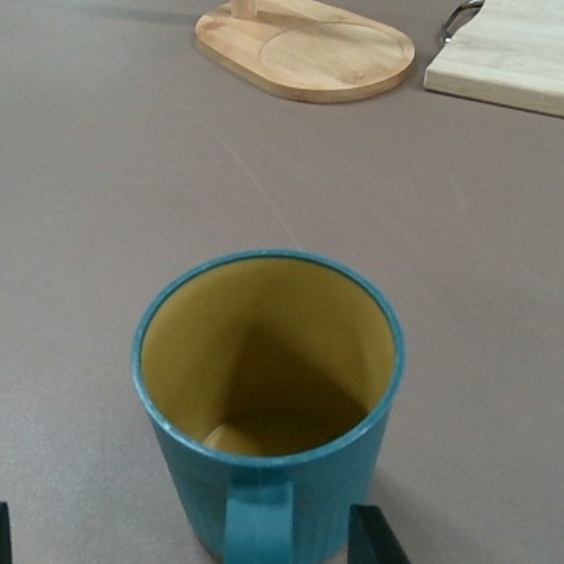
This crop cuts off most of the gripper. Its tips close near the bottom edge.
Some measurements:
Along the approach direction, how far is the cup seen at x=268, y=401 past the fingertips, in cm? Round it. 11 centimetres
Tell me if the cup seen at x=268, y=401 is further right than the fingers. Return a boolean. true
